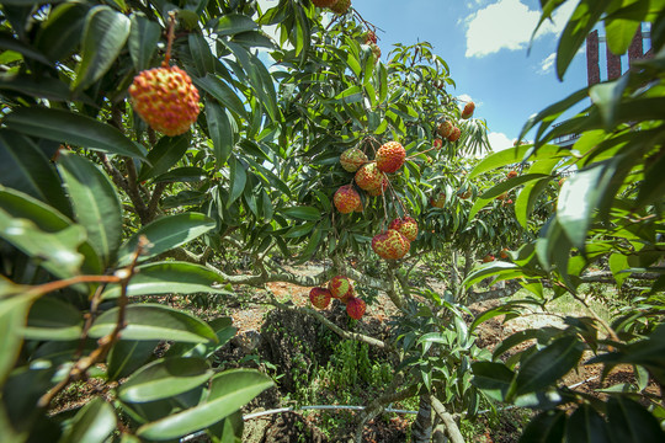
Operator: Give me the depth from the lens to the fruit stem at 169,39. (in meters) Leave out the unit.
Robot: 0.15
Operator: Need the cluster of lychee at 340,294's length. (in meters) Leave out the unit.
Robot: 0.08
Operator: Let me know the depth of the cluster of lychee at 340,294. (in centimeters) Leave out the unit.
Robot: 46
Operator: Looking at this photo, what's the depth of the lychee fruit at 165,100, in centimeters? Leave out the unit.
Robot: 15
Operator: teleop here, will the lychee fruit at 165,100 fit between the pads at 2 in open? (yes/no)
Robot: Yes
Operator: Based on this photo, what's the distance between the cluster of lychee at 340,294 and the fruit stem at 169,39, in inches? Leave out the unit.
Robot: 14
